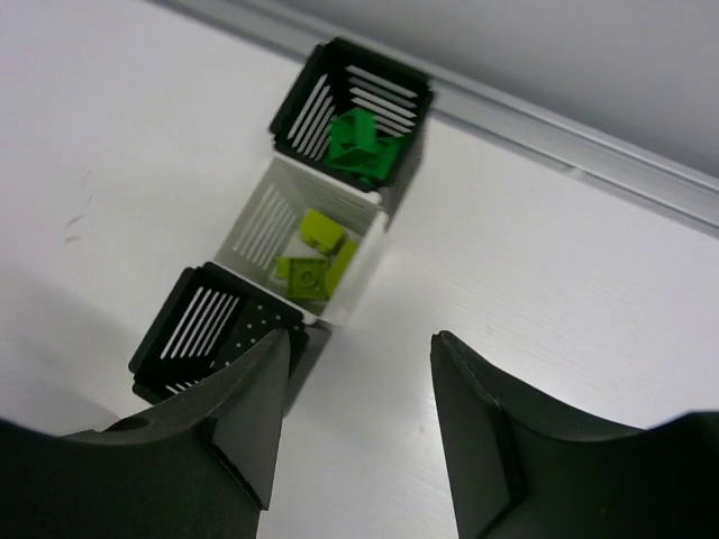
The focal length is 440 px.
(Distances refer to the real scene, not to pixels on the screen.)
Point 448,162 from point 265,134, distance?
About 16.1 cm apart.
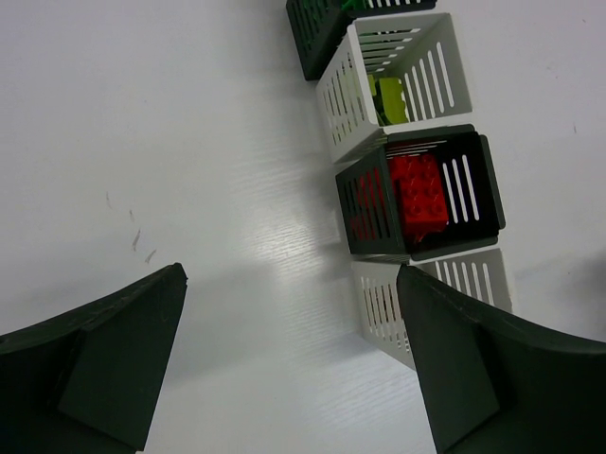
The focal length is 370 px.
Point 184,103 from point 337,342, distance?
About 25.0 cm apart.
